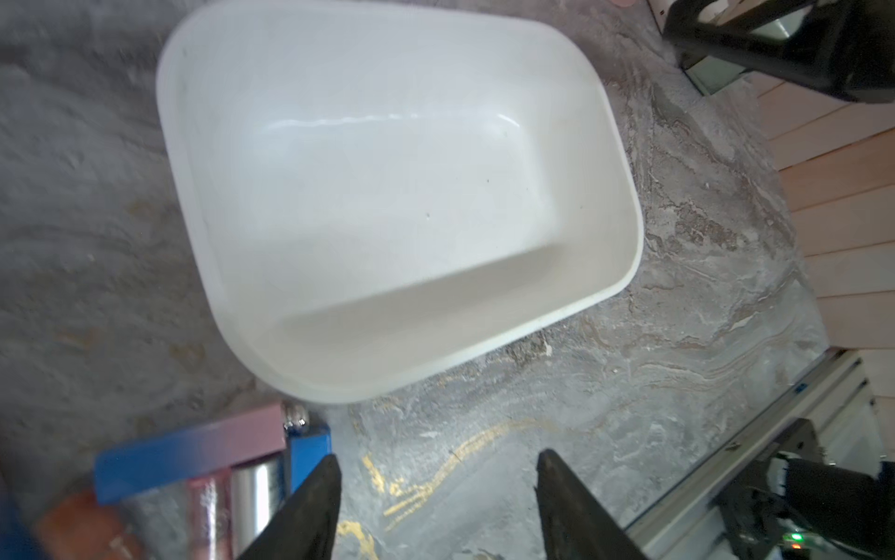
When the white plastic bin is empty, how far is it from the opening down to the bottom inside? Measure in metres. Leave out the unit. 0.06
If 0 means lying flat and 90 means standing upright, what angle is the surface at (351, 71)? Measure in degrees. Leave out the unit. 79
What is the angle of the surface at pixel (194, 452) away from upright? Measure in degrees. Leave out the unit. 88
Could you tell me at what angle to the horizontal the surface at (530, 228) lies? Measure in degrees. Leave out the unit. 1
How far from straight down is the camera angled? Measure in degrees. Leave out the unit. 26
